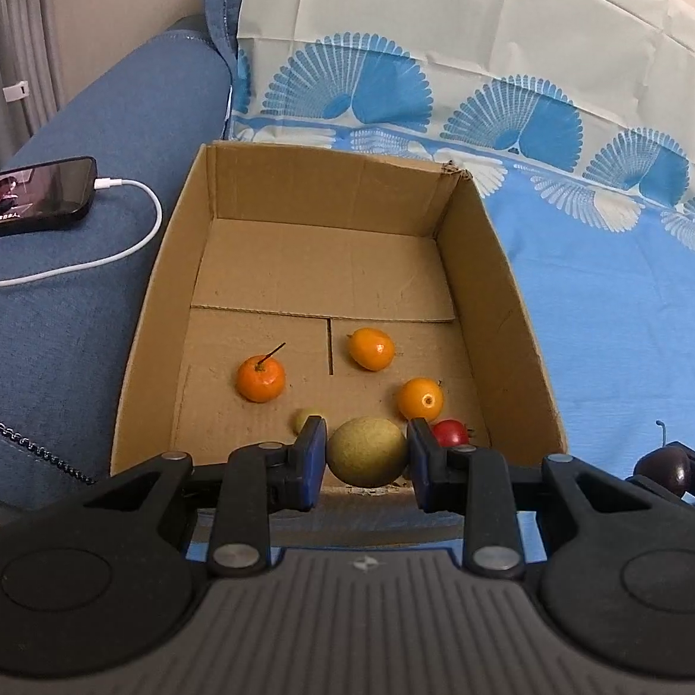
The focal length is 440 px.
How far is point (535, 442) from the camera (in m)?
0.29
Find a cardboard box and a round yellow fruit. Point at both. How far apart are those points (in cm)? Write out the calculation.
Cardboard box: pixel (299, 246), depth ≈ 47.5 cm
Round yellow fruit: pixel (368, 447), depth ≈ 13.0 cm
Offset in the image plane ≈ 14.2 cm
Depth offset = 47.5 − 13.0 = 34.5 cm
Distance = √(offset in the image plane² + depth offset²) = √(14.2² + 34.5²) = 37.3 cm
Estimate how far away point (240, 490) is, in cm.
7.8
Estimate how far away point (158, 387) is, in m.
0.29
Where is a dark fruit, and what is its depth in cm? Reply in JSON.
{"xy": [666, 466], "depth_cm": 14.2}
